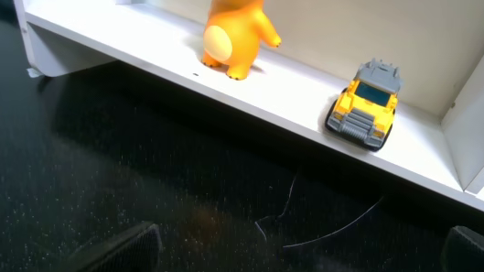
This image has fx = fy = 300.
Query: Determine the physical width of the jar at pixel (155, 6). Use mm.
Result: can't see any jar
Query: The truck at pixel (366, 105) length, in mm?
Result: 88
